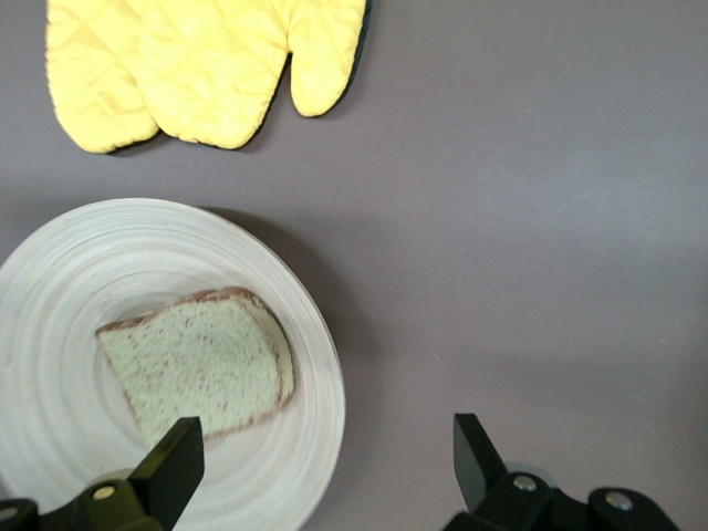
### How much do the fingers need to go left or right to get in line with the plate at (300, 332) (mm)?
Left 28 mm.

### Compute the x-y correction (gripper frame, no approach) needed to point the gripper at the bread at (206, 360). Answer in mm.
Left 97 mm and down 25 mm.

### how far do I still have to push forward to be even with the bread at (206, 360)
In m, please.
0.146 m.

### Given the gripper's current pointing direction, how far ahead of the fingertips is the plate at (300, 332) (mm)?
139 mm.

